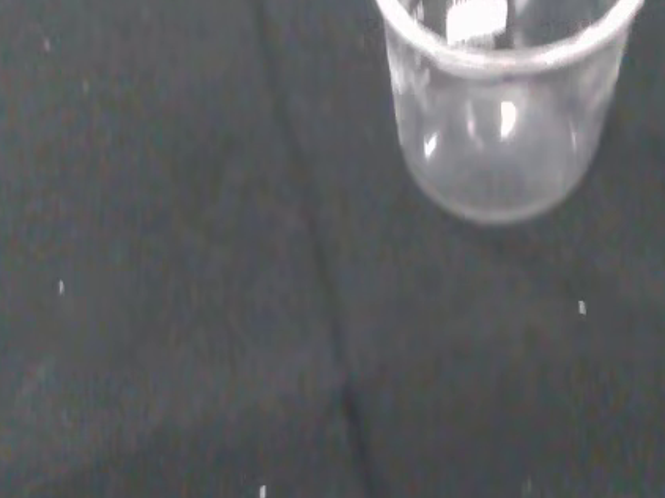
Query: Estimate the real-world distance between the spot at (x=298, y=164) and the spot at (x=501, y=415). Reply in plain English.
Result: The spot at (x=501, y=415) lies at a distance from the spot at (x=298, y=164) of about 86 mm.
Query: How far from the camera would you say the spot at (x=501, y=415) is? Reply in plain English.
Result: The spot at (x=501, y=415) is at a depth of 228 mm.
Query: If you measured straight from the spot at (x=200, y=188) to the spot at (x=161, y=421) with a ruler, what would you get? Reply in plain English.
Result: Going straight from the spot at (x=200, y=188) to the spot at (x=161, y=421) covers 64 mm.
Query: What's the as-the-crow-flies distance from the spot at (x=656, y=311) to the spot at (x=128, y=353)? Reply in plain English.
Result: The 3D distance between the spot at (x=656, y=311) and the spot at (x=128, y=353) comes to 131 mm.
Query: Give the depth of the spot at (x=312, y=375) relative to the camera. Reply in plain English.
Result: Along the camera's viewing axis, the spot at (x=312, y=375) is 237 mm out.
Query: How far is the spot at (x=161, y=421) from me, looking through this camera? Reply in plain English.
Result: From the viewpoint of this photo, the spot at (x=161, y=421) is 237 mm away.
